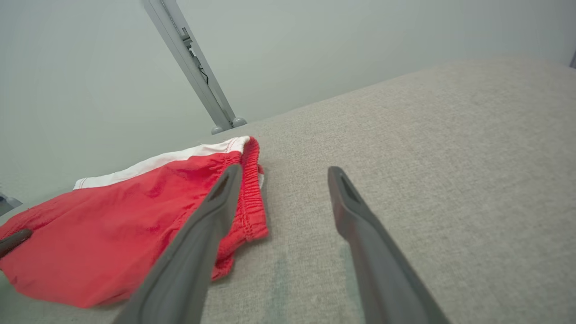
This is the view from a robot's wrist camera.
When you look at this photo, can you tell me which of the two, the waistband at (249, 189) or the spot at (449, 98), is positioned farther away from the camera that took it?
spot at (449, 98)
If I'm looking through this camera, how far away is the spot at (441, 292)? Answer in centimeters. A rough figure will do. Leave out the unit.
12
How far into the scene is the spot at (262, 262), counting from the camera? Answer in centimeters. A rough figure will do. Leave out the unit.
16
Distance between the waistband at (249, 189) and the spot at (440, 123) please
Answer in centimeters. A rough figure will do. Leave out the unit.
19
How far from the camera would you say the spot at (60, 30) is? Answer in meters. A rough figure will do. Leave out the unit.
0.48
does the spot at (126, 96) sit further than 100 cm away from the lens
No.
